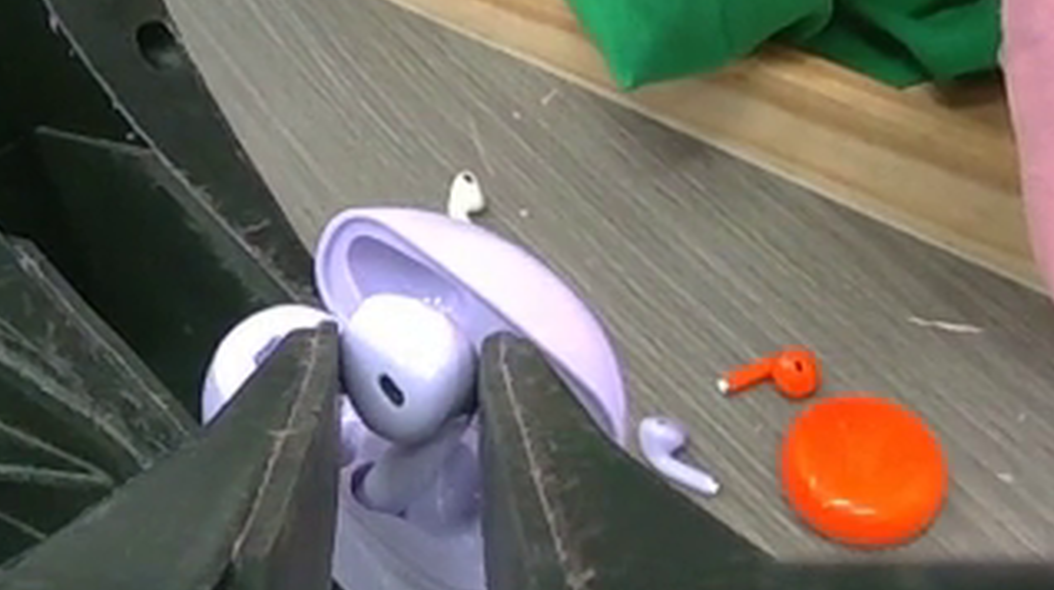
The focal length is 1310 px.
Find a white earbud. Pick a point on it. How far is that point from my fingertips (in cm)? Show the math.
Where the fingertips would meet: at (407, 363), depth ≈ 14.9 cm
White earbud: at (402, 349), depth ≈ 14.9 cm
Forward = object depth - fingertip depth = 14.9 - 14.9 = 0.0 cm
Right of the fingertips ≈ -0.1 cm
Down from the fingertips ≈ -0.2 cm
Total distance = √(forward² + right² + down²) = √(0.0² + (-0.1)² + (-0.2)²) = 0.2 cm
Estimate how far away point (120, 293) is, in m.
0.203
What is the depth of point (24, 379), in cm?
15.9
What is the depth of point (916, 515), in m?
0.388
